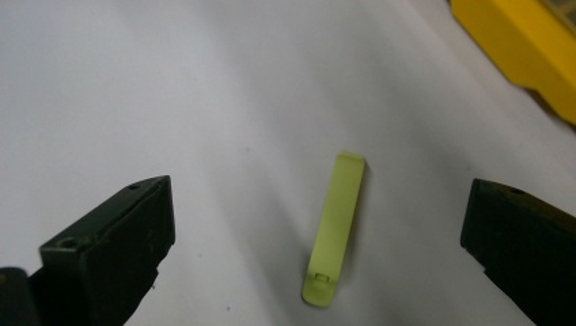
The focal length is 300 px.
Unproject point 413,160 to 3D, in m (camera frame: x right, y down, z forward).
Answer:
(0.059, -0.001, 0.138)

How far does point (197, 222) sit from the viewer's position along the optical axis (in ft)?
0.459

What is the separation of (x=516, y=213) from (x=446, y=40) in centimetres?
11.5

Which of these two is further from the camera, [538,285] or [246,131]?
[246,131]

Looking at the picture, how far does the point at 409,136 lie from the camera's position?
14.1 cm

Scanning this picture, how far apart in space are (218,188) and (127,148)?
0.054 metres

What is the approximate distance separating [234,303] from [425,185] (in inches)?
3.98

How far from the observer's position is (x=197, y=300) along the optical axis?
13.1 centimetres

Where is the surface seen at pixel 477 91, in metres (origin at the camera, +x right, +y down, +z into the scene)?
(0.093, -0.035, 0.144)

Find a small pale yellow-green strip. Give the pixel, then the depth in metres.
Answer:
(333, 228), 0.124 metres

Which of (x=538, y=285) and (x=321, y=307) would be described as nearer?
(x=538, y=285)

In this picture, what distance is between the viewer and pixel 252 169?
0.144 meters

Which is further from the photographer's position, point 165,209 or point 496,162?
point 496,162

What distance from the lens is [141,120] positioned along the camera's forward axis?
156 mm

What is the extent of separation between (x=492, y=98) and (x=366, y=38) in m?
0.069

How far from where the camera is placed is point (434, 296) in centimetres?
12.3

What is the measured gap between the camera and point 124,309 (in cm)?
6.5

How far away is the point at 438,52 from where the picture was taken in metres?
0.151
